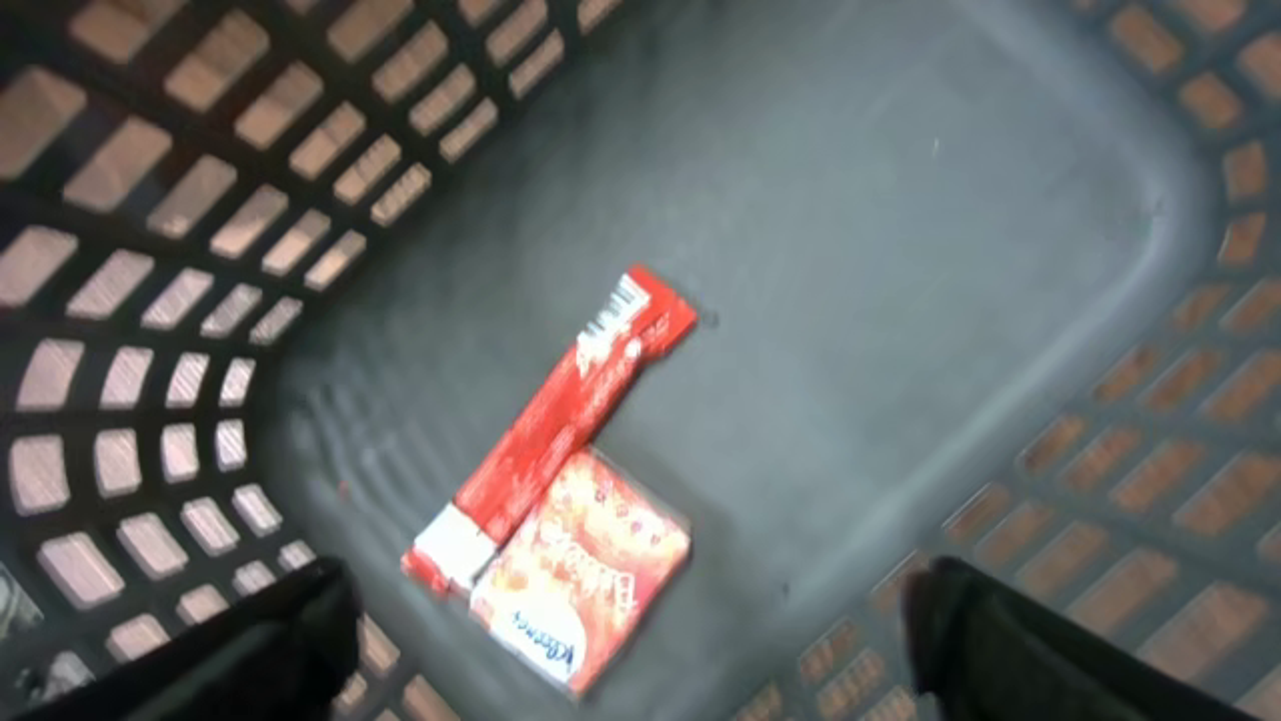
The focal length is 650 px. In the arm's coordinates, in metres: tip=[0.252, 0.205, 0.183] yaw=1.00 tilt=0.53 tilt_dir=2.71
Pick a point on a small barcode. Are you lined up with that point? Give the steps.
Small barcode: at (629, 299)
Going straight down, the gripper lands at: (671, 474)
Offset right in the picture ≈ -0.017 m
Offset up in the picture ≈ 0.070 m
Picture right, in the arm's axes = (cos(yaw), sin(yaw)) = (cos(1.00), sin(1.00)) = (0.540, 0.841)
Picture up, in the arm's axes = (-sin(yaw), cos(yaw)) = (-0.841, 0.540)
Move = offset right × picture right + offset up × picture up = -0.017 × (0.540, 0.841) + 0.070 × (-0.841, 0.540) = (-0.068, 0.024) m
Target = tip + move = (0.252, 0.205) + (-0.068, 0.024) = (0.184, 0.229) m
Length of the move = √((-0.068)² + 0.024²) = 0.072 m
Lined up (within 0.02 m)? 0.072 ≥ 0.02, so no
